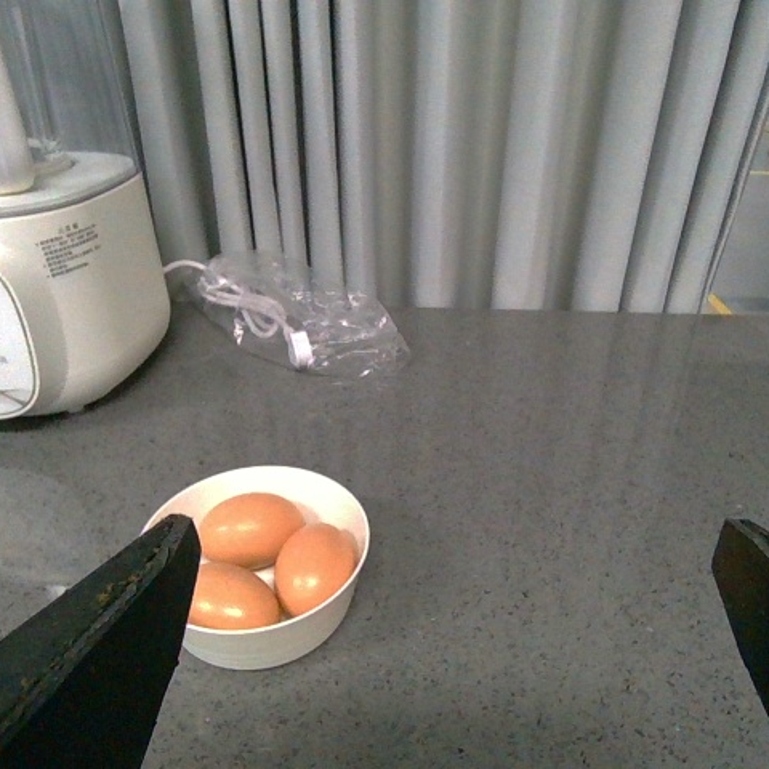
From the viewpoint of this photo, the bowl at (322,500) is thirty-eight centimetres away.
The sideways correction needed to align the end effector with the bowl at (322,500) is five centimetres left.
